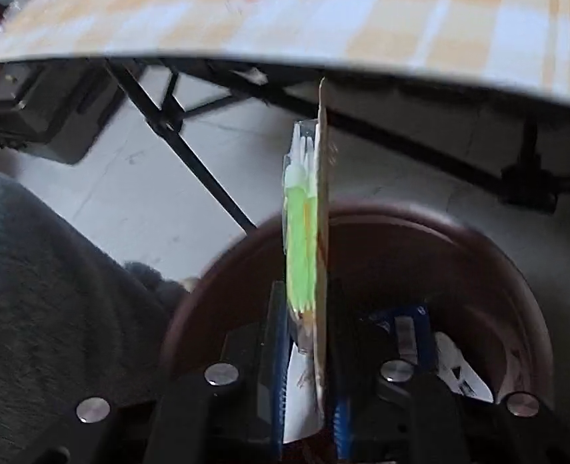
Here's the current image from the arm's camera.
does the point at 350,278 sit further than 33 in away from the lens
no

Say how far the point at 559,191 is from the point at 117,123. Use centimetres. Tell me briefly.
The point at 559,191 and the point at 117,123 sit about 108.6 cm from each other.

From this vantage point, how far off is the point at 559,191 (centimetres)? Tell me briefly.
The point at 559,191 appears at a camera distance of 25.4 cm.

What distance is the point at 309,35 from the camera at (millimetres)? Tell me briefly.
The estimated depth of the point at 309,35 from the camera is 144 mm.

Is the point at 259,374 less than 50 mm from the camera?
no

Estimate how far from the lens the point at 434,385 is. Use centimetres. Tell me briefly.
The estimated depth of the point at 434,385 from the camera is 7.6 cm.

